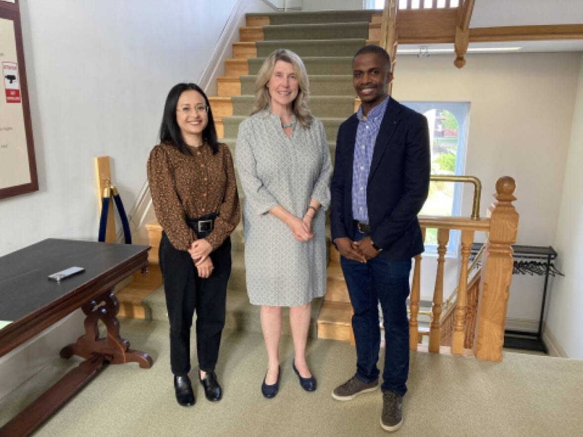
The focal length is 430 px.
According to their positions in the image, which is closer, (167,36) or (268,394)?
(268,394)

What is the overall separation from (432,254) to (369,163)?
5296 millimetres

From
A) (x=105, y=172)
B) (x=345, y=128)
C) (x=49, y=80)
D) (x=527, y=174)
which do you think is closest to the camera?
(x=345, y=128)

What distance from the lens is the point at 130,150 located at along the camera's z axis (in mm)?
2742

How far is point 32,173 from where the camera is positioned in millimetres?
1994

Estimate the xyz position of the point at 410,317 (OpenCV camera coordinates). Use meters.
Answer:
(0.64, 0.53, 2.30)

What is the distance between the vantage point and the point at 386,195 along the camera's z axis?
1590 millimetres

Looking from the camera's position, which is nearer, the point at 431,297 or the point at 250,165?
the point at 250,165

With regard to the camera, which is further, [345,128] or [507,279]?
[507,279]

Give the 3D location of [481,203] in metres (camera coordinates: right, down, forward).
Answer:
(2.77, -0.22, 6.25)

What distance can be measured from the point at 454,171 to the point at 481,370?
4815 mm

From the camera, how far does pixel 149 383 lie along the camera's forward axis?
205 centimetres

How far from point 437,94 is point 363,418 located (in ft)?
17.2

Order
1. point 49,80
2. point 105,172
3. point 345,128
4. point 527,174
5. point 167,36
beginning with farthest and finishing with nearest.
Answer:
1. point 527,174
2. point 167,36
3. point 105,172
4. point 49,80
5. point 345,128

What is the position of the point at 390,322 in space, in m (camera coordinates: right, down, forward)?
(0.40, 0.42, 1.75)

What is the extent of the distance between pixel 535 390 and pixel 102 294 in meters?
2.10

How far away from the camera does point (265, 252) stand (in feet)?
5.95

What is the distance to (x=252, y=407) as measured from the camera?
1887 mm

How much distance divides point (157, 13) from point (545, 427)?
10.7 feet

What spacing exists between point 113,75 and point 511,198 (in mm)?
2276

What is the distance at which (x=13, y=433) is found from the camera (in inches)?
65.0

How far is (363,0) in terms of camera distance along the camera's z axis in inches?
227

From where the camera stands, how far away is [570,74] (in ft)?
18.6
